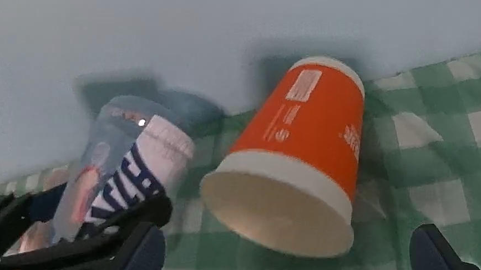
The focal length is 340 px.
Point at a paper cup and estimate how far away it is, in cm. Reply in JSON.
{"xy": [283, 187], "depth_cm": 15.1}
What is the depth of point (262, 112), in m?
0.20
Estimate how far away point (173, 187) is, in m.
0.20
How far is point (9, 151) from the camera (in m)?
0.35
